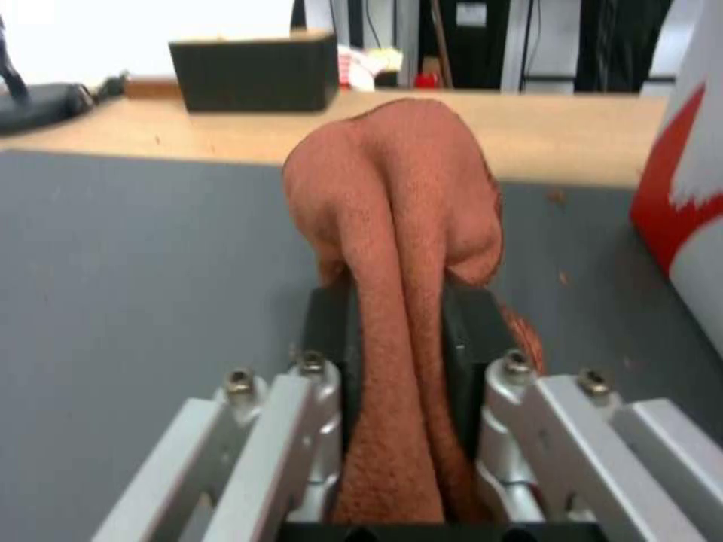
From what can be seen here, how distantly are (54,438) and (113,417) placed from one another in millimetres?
29

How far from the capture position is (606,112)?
505 mm

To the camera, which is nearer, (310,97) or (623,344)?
(623,344)

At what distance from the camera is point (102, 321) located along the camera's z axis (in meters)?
0.264

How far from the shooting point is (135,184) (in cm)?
41.7

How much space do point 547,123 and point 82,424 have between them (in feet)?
1.767

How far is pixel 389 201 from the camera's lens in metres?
0.120

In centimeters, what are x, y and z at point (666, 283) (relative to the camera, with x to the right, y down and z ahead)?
(21.9, 0.4, 26.2)

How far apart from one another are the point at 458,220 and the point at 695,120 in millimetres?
210

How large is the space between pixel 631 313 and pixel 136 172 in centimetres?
50.5

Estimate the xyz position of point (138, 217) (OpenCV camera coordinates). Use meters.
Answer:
(-0.225, -0.044, 0.366)

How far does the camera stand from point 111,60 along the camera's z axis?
27.17 inches

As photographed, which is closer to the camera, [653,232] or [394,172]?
[394,172]

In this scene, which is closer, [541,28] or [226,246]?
[226,246]

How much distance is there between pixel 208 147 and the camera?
1.582ft

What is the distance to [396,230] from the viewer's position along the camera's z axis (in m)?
0.113

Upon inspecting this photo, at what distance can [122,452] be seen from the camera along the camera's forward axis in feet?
0.637
